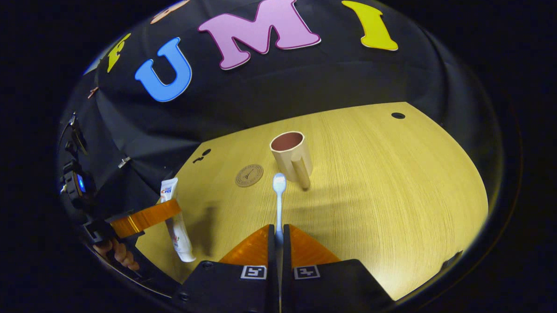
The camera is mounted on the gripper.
Of point (351, 86) and the yellow wood-grain desktop at (397, 186), the more distant from the viewpoint is point (351, 86).
Measured from the camera, point (225, 71) is 0.429 m away.
Between the stubby side handle at (301, 174) and the round brown cork coaster at (249, 175), the one lying at greater depth is the round brown cork coaster.
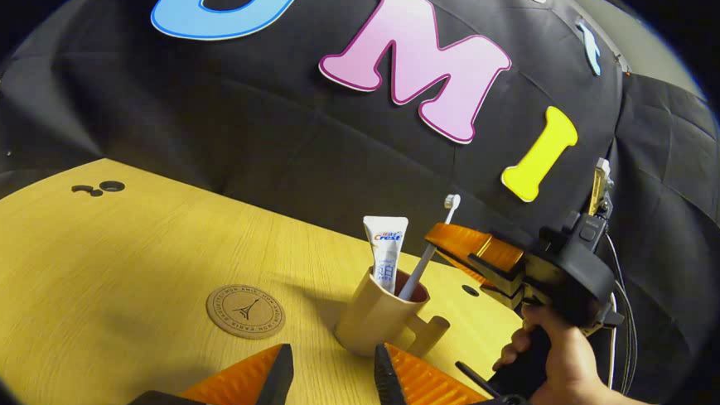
Of point (278, 88) and the coaster at (244, 311), the more distant from the viewpoint is point (278, 88).
Measured from the camera, point (502, 214) is 0.661 m away.
Between point (239, 320) and point (364, 135), the one lying at greater depth is point (364, 135).
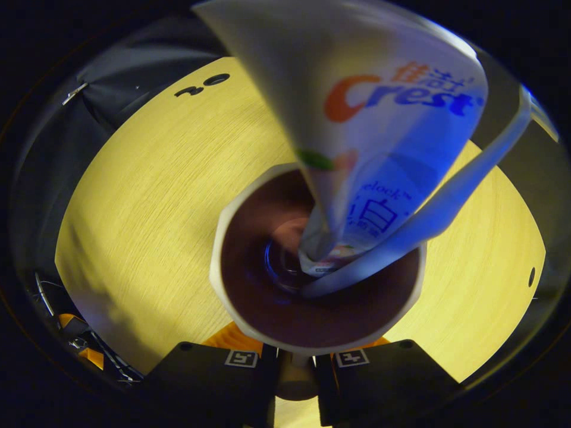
Of point (360, 312) and point (184, 292), the more distant from the viewpoint is point (184, 292).
Measured from the camera, point (442, 278) is 0.146 m away.
Between point (224, 95) and point (243, 175), the one lying at greater depth is point (224, 95).
